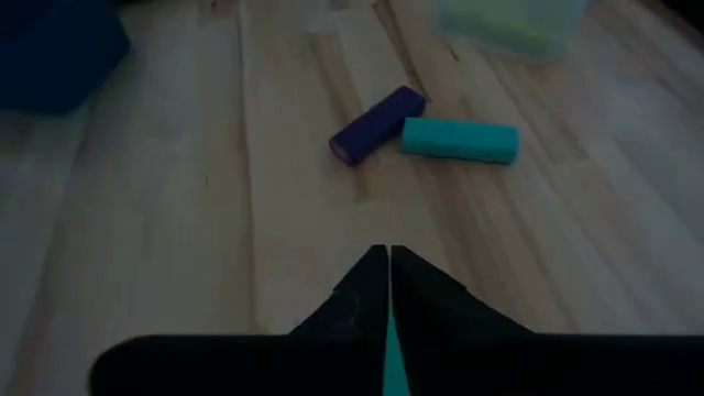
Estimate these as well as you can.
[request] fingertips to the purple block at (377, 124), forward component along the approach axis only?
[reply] 15.9 centimeters
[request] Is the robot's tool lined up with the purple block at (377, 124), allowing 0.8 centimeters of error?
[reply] no
